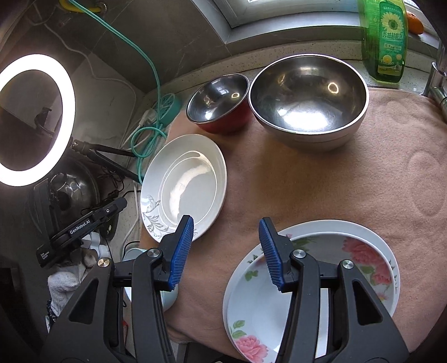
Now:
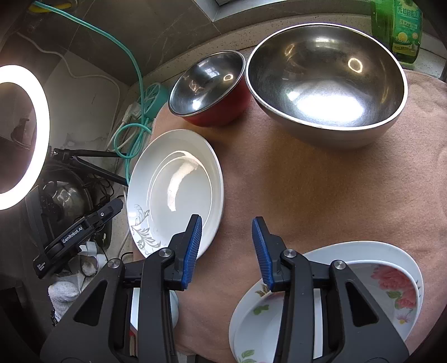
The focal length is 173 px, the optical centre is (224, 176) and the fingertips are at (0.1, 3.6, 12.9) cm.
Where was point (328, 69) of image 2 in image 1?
[312, 91]
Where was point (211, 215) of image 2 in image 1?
[214, 202]
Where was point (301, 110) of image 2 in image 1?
[288, 123]
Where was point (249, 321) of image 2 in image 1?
[240, 289]
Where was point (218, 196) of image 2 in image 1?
[222, 189]
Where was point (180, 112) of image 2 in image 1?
[196, 120]
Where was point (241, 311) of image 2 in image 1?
[233, 281]
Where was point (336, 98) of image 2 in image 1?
[316, 113]
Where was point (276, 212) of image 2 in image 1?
[266, 200]
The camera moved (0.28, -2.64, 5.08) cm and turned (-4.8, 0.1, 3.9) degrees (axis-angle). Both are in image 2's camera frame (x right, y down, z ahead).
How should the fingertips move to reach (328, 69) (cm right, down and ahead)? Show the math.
Match in image 1: (312, 91)
Lens distortion: too large to triangulate
Depth ≈ 12.5 cm
Right of the camera ≈ 10.6 cm
Down from the camera ≈ -10.8 cm
Offset = (right, down, depth) - fingertips = (10.6, -10.8, 12.5) - (0.1, 3.6, 12.9) = (10.5, -14.4, -0.4) cm
Would closing now pinch that exact spot? no
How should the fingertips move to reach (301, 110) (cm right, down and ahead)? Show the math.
Match in image 1: (288, 123)
Lens distortion: too large to triangulate
Depth ≈ 13.9 cm
Right of the camera ≈ 7.1 cm
Down from the camera ≈ -6.0 cm
Offset = (right, down, depth) - fingertips = (7.1, -6.0, 13.9) - (0.1, 3.6, 12.9) = (7.0, -9.6, 1.0) cm
Would closing now pinch that exact spot? no
